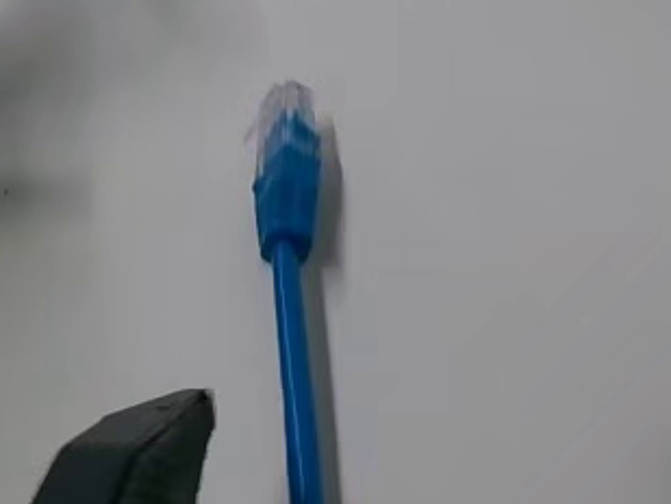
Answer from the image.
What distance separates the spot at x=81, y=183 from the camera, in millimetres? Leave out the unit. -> 208
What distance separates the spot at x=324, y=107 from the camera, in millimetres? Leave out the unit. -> 200
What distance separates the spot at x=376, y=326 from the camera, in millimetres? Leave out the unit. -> 156
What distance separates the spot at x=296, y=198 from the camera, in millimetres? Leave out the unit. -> 164
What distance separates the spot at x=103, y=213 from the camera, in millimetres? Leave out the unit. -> 199
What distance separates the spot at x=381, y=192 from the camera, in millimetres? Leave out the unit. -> 176
